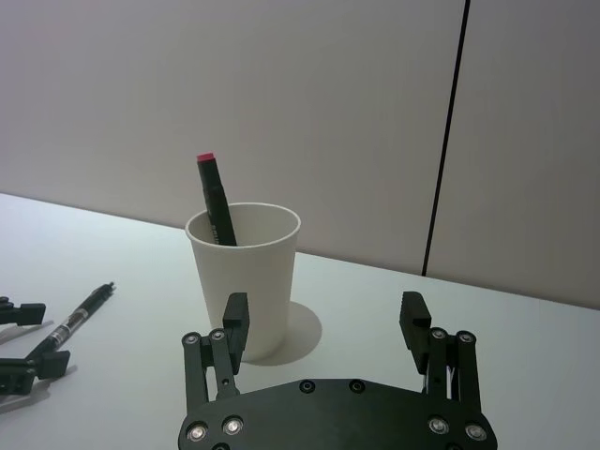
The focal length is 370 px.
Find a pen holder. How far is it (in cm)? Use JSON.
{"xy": [257, 267], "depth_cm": 25.8}
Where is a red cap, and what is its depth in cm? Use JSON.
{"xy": [207, 157], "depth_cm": 29.4}
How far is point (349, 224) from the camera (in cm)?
44.9
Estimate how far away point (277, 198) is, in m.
0.471
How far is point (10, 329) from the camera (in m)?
0.334
